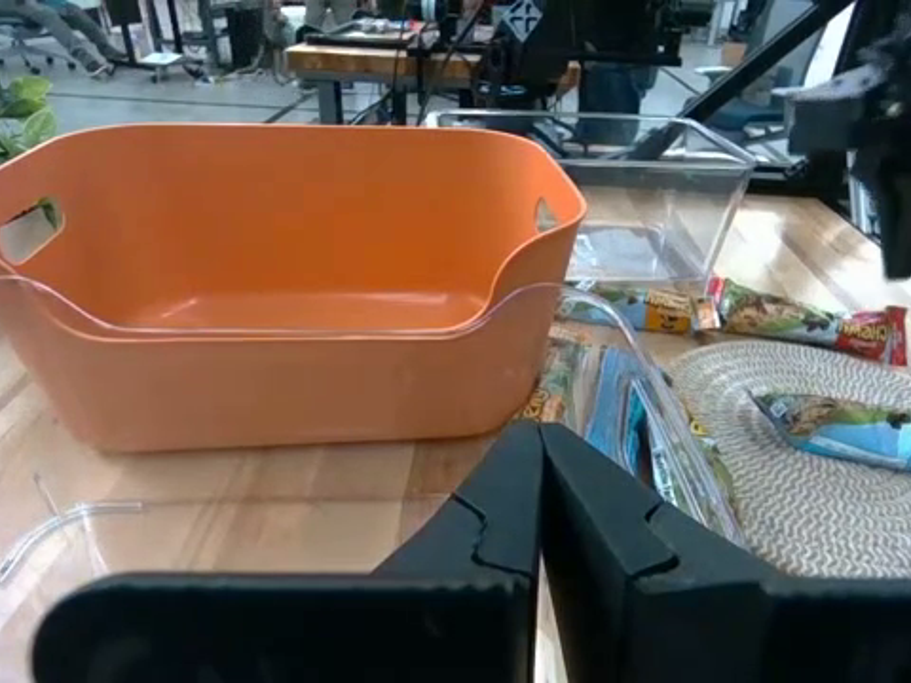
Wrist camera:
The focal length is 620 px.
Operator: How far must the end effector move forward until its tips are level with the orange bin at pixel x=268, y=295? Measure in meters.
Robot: Along the tool axis, the orange bin at pixel x=268, y=295 sits beyond the tool tip by 0.330 meters.
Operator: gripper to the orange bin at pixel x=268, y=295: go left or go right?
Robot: In the photo, the orange bin at pixel x=268, y=295 is found to the left of the gripper.
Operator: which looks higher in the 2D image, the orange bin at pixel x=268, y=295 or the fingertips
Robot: In the 2D image, the orange bin at pixel x=268, y=295 appears higher than the fingertips.
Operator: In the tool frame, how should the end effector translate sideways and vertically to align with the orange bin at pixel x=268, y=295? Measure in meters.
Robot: Aligning the claw with the orange bin at pixel x=268, y=295 in the gripper's own frame takes 0.171 meters left and 0.059 meters down.
